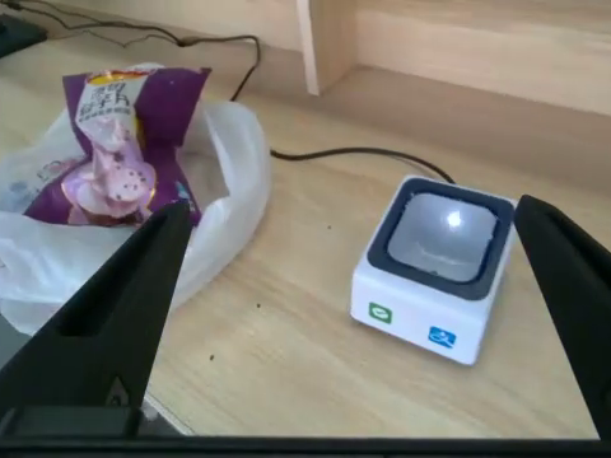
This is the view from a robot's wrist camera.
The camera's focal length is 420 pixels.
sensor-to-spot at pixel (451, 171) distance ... 445 mm
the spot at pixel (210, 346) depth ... 337 mm
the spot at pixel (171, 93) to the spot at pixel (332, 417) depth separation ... 169 mm
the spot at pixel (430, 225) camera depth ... 313 mm
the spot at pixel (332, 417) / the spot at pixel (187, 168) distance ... 339 mm
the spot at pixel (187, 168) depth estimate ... 507 mm
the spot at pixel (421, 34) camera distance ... 542 mm
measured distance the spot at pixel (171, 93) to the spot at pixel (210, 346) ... 276 mm
